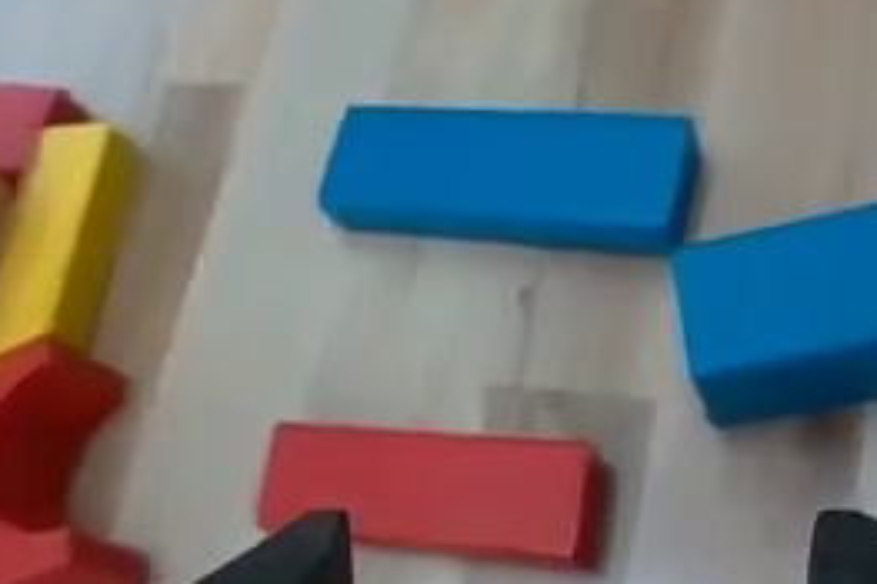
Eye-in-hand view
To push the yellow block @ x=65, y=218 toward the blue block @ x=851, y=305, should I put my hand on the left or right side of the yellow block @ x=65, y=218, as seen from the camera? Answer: left
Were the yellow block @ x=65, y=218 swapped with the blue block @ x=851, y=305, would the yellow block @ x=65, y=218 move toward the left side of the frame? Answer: no
